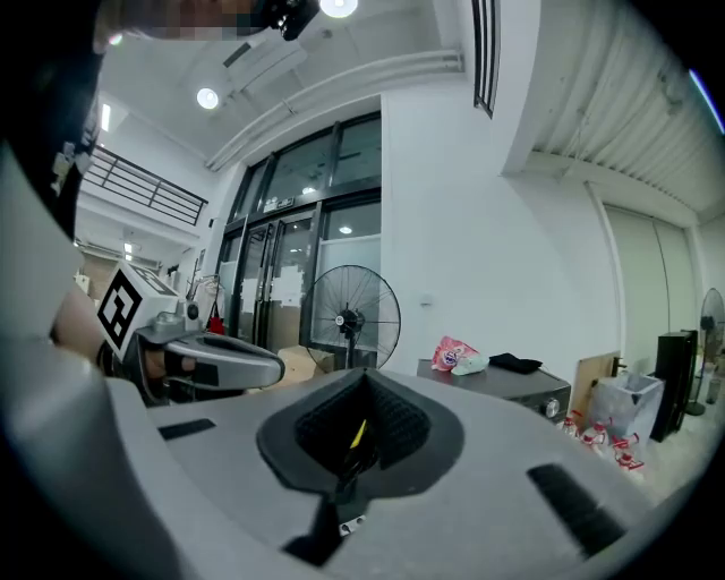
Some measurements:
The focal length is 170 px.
The machine @ x=511, y=380 — depth?
Options: 0.52 m | 1.03 m | 0.26 m
Answer: 0.52 m
Tell me which of pixel x=504, y=247 and pixel x=246, y=299 sits nearer to the lens.
Options: pixel x=504, y=247 | pixel x=246, y=299
Answer: pixel x=504, y=247
Which has the lower depth value, pixel x=250, y=284 or pixel x=444, y=271?
Options: pixel x=250, y=284 | pixel x=444, y=271
Answer: pixel x=444, y=271
How far apart are pixel x=250, y=284 and the machine @ x=511, y=380 in real space, point to point?
Options: 11.63 m | 4.83 m | 3.11 m | 7.49 m
Answer: 3.11 m
In this picture, how far from the camera is pixel x=304, y=370?
Options: 1.33 m | 0.29 m | 0.62 m | 2.85 m
Answer: 1.33 m
